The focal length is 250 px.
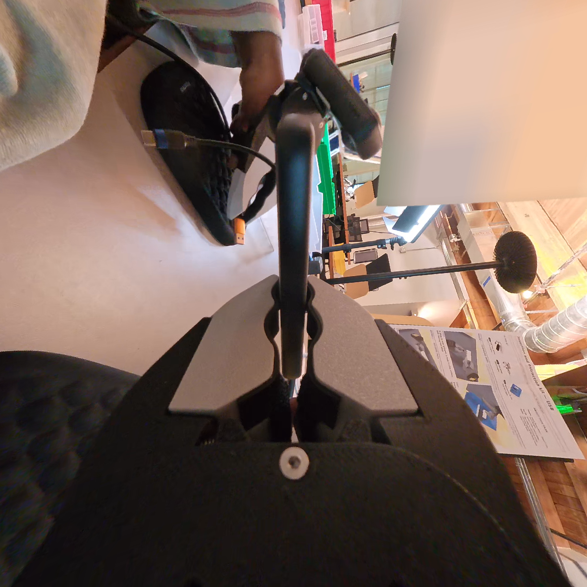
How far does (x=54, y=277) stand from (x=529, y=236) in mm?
4405

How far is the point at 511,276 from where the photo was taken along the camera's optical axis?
160.1 centimetres

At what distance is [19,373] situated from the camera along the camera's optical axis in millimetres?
107

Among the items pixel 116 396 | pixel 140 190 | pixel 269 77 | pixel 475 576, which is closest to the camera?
pixel 475 576

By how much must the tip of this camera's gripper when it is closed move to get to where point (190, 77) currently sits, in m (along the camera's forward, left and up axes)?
(0.097, 0.101, 0.204)

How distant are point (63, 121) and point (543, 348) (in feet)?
11.842

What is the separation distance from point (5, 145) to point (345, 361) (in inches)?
6.65

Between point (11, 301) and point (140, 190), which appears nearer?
point (11, 301)

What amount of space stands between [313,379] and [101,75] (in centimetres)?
24.8

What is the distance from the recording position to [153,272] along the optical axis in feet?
0.676

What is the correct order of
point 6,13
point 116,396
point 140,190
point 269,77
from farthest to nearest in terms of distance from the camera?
point 269,77, point 140,190, point 116,396, point 6,13

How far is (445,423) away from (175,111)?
287mm

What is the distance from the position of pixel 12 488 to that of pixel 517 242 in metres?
2.136

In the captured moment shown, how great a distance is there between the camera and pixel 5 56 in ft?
0.314

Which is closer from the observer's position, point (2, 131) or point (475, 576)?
point (475, 576)

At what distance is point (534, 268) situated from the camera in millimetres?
1434

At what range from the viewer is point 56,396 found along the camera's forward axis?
118 mm

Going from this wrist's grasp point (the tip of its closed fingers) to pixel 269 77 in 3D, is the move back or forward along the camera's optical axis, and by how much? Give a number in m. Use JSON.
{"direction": "forward", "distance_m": 0.094}

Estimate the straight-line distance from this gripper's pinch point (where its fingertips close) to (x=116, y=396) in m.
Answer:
0.126

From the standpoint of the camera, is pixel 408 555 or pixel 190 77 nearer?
pixel 408 555

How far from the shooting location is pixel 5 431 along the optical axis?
0.100 meters

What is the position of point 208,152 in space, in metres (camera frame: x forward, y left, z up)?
(0.264, 0.091, 0.151)

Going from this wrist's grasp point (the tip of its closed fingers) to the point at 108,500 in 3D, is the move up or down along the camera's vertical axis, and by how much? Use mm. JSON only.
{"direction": "down", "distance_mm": 48}

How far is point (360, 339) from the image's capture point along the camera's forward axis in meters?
0.086

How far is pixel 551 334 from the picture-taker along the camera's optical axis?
232.6 cm

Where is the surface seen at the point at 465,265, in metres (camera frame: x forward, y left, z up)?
(1.673, -1.170, 0.190)

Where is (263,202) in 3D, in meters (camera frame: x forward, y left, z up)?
(0.288, 0.035, 0.107)
